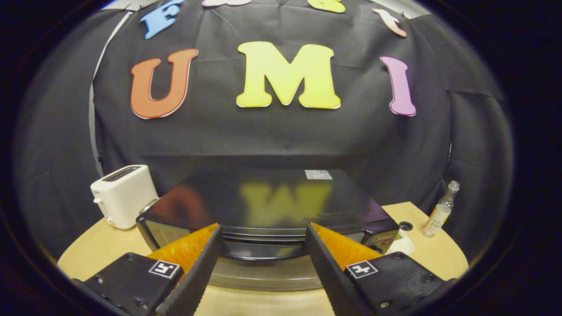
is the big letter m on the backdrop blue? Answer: no, it's yellow.
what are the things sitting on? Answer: they're on a light wood-colored table in front of a black cloth backdrop.
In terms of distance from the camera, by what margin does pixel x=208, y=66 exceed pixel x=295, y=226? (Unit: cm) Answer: 31.2 cm
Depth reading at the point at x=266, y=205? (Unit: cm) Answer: 21.0 cm
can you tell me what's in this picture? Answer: a fisheye view past two gripper fingers shows a shiny black boxy thing on a table between a white toaster and a bottle, with colorful letters on a dark cloth behind.
